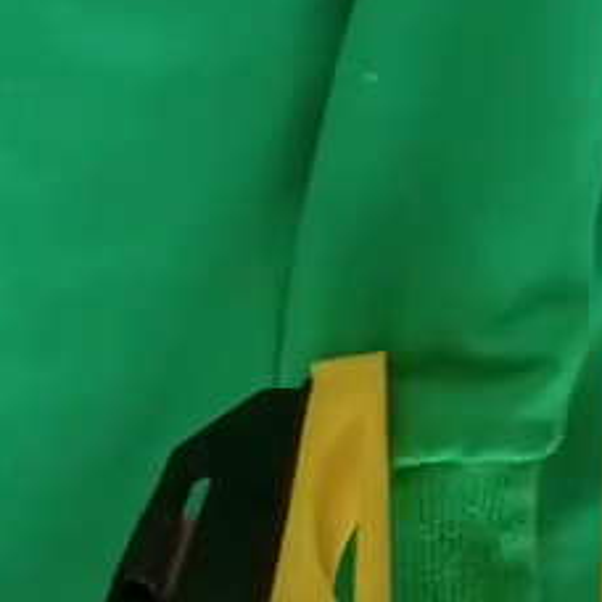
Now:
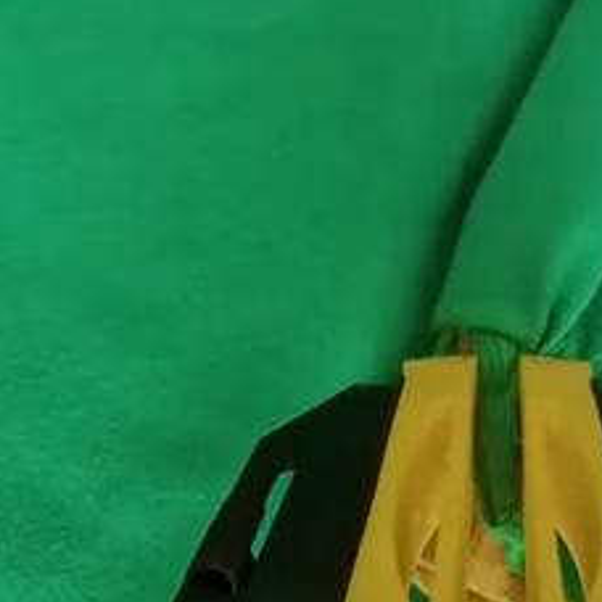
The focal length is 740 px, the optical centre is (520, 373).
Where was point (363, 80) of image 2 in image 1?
out of view
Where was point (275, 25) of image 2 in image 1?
out of view
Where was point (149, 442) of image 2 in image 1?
out of view
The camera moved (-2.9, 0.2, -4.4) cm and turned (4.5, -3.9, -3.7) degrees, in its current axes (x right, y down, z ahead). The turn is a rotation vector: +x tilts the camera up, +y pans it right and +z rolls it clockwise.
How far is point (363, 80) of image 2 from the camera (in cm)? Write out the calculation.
Match in image 1: out of view, so can't triangulate
Depth by eye ≈ 17.3 cm
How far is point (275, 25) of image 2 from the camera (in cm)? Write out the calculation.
Match in image 1: out of view, so can't triangulate
Depth by eye ≈ 16.2 cm
